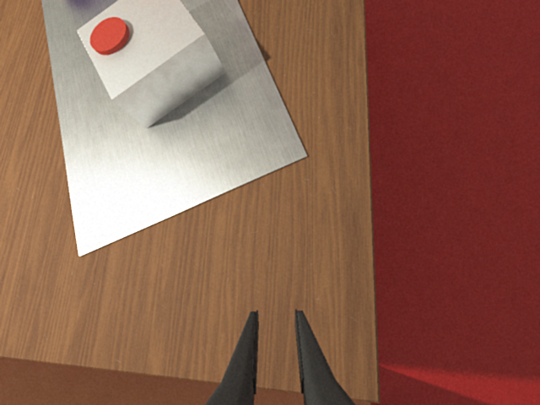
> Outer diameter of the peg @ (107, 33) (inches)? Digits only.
2
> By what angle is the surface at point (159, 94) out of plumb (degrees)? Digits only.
0
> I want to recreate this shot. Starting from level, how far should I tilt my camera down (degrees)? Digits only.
69
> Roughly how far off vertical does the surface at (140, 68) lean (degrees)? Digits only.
90
